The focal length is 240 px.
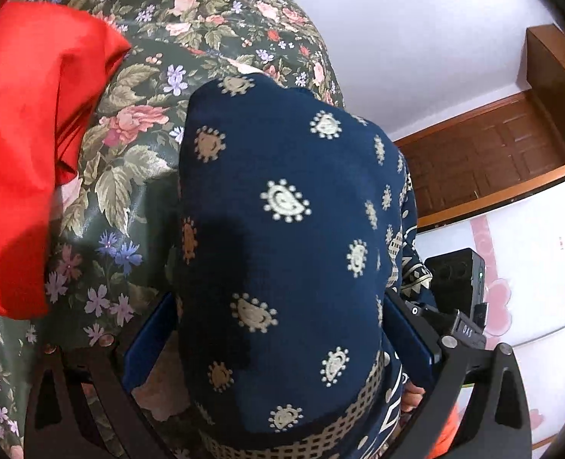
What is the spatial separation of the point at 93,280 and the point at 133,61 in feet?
0.580

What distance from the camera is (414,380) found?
65mm

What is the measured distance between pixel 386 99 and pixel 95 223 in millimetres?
1962

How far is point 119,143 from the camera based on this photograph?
10.8 centimetres

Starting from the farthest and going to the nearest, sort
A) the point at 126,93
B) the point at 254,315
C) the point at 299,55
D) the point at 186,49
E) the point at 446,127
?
the point at 446,127, the point at 299,55, the point at 186,49, the point at 126,93, the point at 254,315

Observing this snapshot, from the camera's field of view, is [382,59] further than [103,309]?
Yes

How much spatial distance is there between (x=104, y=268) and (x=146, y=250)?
0.082ft

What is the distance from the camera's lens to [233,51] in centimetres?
23.2

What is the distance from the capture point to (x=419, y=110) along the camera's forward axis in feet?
5.195

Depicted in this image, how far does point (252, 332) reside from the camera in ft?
0.204

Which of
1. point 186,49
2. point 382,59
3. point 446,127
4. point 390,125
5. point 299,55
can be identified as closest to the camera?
point 186,49

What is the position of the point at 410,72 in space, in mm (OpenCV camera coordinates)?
(912, -1097, 1192)

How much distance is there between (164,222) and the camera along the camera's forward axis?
11.5 cm

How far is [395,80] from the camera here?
1.302m

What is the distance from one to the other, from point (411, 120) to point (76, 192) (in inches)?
90.39

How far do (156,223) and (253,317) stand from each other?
81 millimetres

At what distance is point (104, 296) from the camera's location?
0.088 m

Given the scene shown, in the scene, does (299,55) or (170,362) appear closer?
(170,362)

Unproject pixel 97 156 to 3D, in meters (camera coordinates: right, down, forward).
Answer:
(-0.113, -0.044, 0.105)

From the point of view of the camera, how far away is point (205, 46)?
21.3 centimetres

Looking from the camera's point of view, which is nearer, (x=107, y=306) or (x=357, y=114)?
(x=107, y=306)

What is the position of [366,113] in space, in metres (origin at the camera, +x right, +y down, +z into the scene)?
(0.698, -0.951, 1.685)

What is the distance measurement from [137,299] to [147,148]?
84mm
